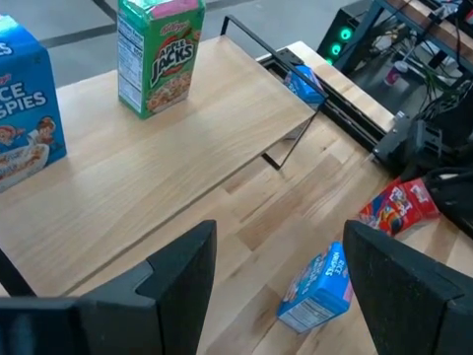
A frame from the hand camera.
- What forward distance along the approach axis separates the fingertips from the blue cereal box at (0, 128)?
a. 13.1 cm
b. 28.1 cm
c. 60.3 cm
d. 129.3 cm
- a.
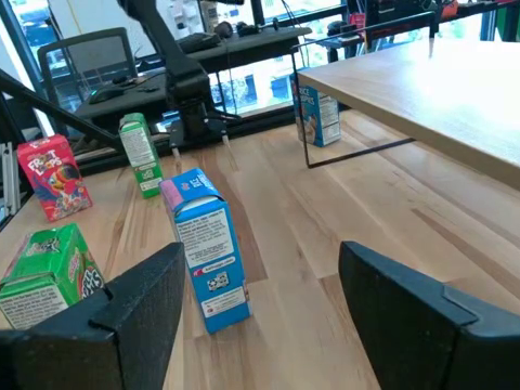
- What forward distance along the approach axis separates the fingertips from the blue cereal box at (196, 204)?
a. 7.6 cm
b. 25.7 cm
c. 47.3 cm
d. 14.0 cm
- d.
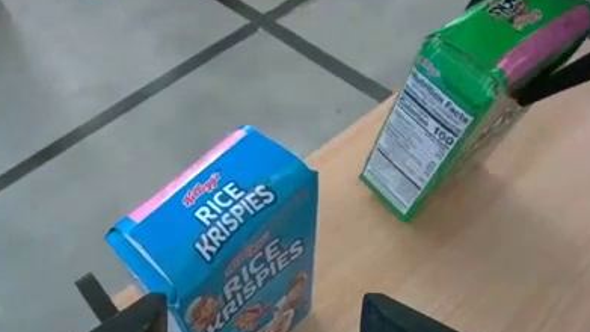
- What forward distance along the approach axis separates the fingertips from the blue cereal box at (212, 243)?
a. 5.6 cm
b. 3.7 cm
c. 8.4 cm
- a.
